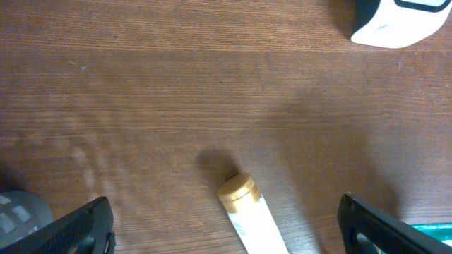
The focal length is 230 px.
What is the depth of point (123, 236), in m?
0.29
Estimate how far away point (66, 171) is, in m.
0.28
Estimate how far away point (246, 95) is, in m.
0.31
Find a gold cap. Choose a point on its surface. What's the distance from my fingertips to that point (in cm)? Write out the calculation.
Where the fingertips would meet: at (224, 208), depth ≈ 9.5 cm
Gold cap: at (239, 192), depth ≈ 26.2 cm
Forward = object depth − fingertip depth = 26.2 − 9.5 = 16.7 cm
Right of the fingertips ≈ 1.5 cm
Down from the fingertips ≈ 4.1 cm
Distance = √(forward² + right² + down²) = √(16.7² + 1.5² + 4.1²) = 17.3 cm
